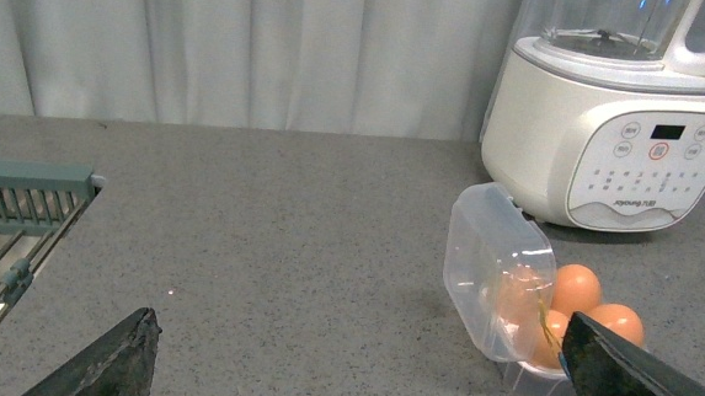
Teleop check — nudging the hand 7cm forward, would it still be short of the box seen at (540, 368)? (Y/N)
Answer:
Y
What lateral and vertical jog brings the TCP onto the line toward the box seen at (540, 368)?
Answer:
14.7cm right and 17.9cm down
